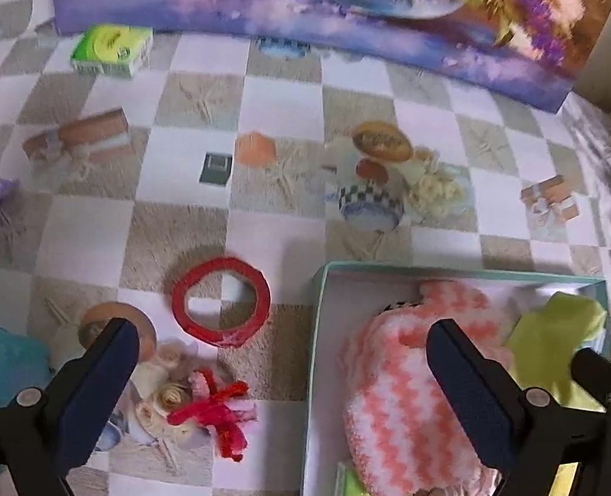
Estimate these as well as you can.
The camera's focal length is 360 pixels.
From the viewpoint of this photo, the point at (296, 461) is 19.9 cm away.
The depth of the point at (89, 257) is 20.9 cm.
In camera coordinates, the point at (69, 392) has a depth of 6.7 cm.
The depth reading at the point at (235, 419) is 18.2 cm.
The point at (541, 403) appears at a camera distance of 6.8 cm.
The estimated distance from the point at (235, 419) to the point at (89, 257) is 14.0 cm.
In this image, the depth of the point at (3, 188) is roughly 19.9 cm.
